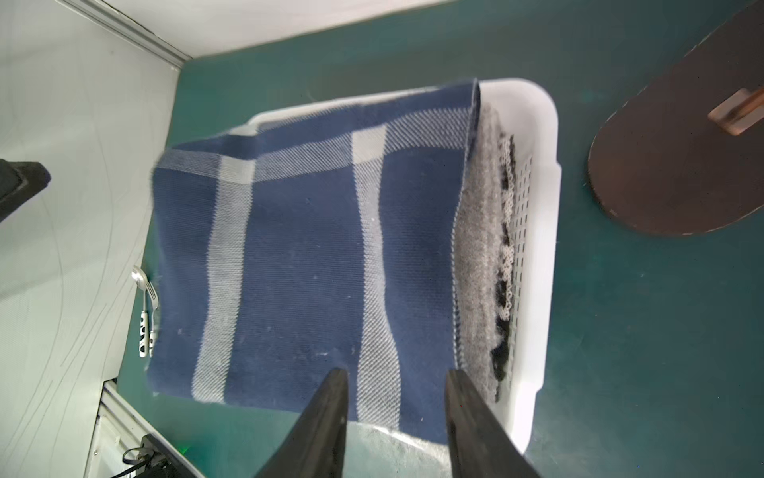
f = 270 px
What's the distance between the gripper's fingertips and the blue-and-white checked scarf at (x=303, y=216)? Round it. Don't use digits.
Sixteen centimetres
